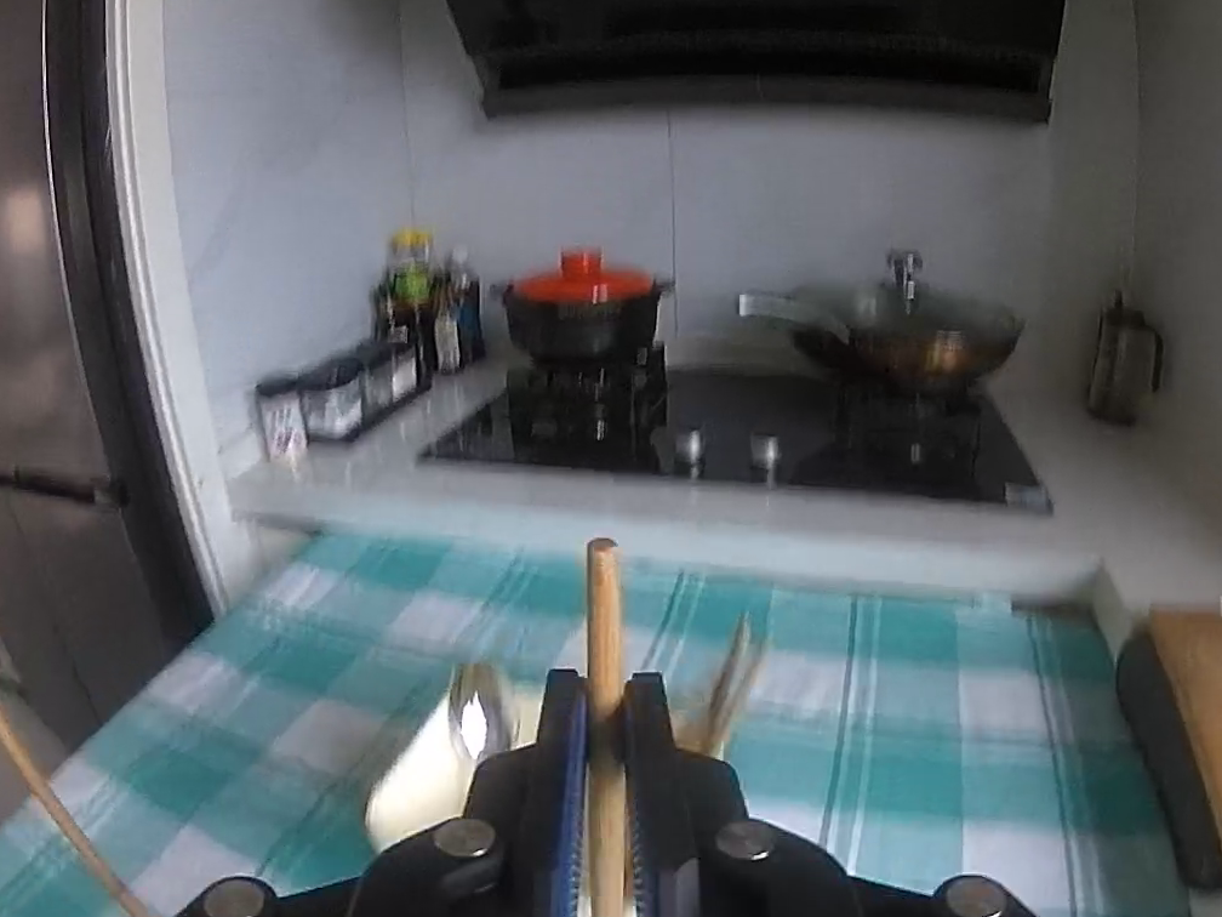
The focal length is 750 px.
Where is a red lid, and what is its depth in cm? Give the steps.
Pixel: (583, 280)
Opposite edges: (532, 275), (651, 275)
Apparent size = 651 - 532 = 119 px
True size ≈ 15.8 cm
Distance = focal length * true size / apparent size = 750 * 15.8 / 119 = 99.6 cm
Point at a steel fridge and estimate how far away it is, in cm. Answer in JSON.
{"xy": [57, 494], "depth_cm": 96.8}
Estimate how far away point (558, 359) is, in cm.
96.8
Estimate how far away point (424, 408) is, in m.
1.090
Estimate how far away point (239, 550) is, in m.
0.923
